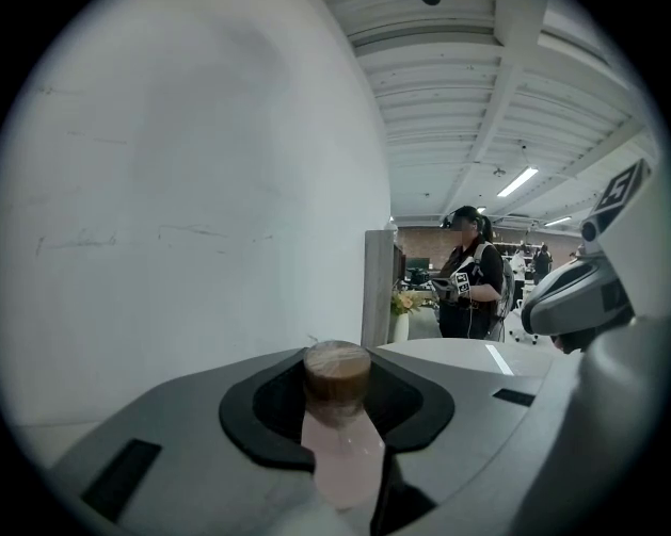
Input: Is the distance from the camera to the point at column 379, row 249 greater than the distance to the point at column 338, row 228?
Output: yes
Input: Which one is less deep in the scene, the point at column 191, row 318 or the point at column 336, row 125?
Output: the point at column 191, row 318
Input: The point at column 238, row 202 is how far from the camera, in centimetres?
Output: roughly 21.0cm
